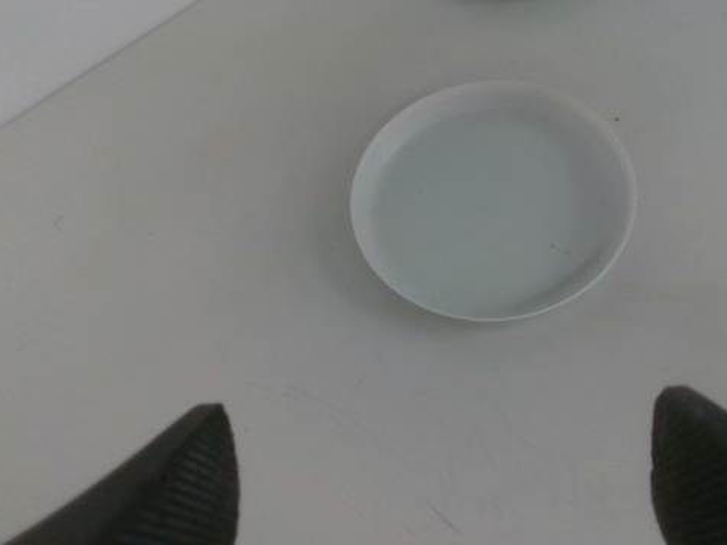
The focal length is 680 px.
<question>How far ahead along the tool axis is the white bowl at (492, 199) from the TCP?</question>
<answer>Close to 36.2 centimetres.</answer>
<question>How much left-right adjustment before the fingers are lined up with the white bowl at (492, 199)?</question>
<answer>My estimate is 4.3 centimetres right.</answer>
